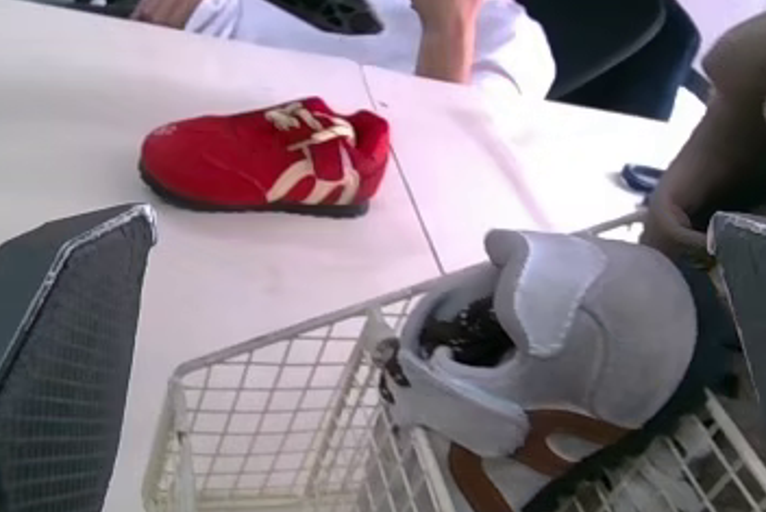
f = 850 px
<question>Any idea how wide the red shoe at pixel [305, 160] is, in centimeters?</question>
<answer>6.6 cm</answer>
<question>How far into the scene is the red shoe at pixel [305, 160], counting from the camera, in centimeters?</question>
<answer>Roughly 55.0 cm from the viewpoint.</answer>
